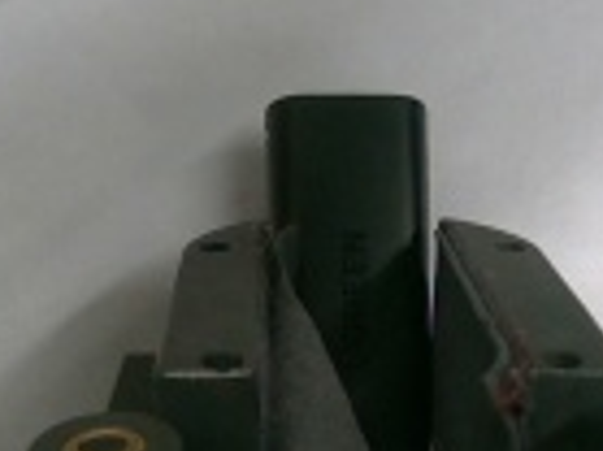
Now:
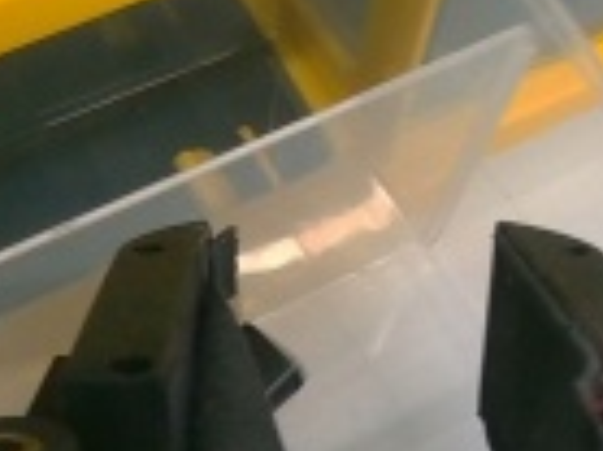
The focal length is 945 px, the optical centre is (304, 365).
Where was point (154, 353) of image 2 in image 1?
on the gripper
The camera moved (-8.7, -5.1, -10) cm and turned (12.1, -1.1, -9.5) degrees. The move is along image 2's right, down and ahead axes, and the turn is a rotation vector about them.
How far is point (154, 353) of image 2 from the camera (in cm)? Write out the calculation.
In image 1: it moves with the camera, so can't triangulate
Estimated depth ~ 8.6 cm
